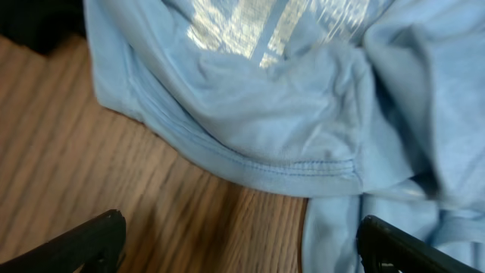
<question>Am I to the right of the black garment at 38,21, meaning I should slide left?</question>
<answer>yes</answer>
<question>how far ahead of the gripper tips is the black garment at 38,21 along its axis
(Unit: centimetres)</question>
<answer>7.5 centimetres</answer>
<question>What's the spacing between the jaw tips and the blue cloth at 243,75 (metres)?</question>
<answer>0.082 metres</answer>
